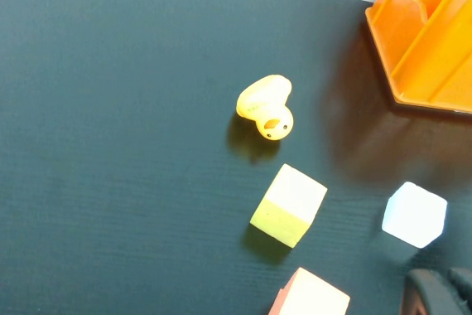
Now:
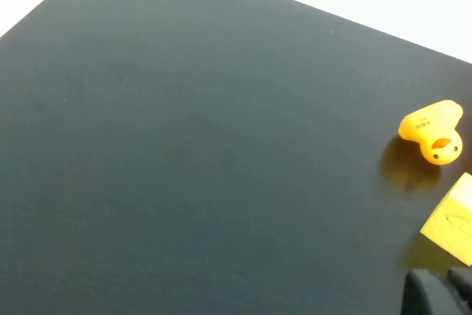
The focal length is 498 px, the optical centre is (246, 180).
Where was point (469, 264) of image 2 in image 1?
[292, 247]
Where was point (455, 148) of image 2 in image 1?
[285, 127]
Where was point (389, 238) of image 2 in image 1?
[220, 237]
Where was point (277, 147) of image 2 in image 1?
[109, 159]
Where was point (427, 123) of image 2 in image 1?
[256, 107]
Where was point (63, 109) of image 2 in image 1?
out of view
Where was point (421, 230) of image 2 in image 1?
[251, 221]
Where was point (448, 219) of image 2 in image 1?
[268, 214]
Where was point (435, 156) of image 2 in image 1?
[268, 135]
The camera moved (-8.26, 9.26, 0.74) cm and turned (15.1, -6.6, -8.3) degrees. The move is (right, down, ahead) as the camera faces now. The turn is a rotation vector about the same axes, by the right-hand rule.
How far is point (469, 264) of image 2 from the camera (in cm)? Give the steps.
Match in image 1: (292, 247)
Lens distortion: small
With the camera's turn undone = (292, 247) rotated by (-15.1, 6.6, 8.3) degrees = (335, 402)
Shift in y = 402 − 264 = 138 px
Pixels from centre = 402 − 180 = 222 px
Depth = (focal length × move down − pixels from centre × move ahead) ÷ shift = (498 × 9.26 − 222 × 0.74) ÷ 138 = (4611.48 − 164.28) ÷ 138 = 4447.2 ÷ 138 = 32.2 cm
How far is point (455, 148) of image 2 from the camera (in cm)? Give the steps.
Match in image 1: (285, 127)
Lens distortion: small
With the camera's turn undone = (285, 127) rotated by (-15.1, 6.6, 8.3) degrees = (342, 270)
Shift in y = 270 − 148 = 122 px
Pixels from centre = 270 − 180 = 90 px
Depth = (focal length × move down − pixels from centre × move ahead) ÷ shift = (498 × 9.26 − 90 × 0.74) ÷ 122 = (4611.48 − 66.6) ÷ 122 = 4544.88 ÷ 122 = 37.3 cm
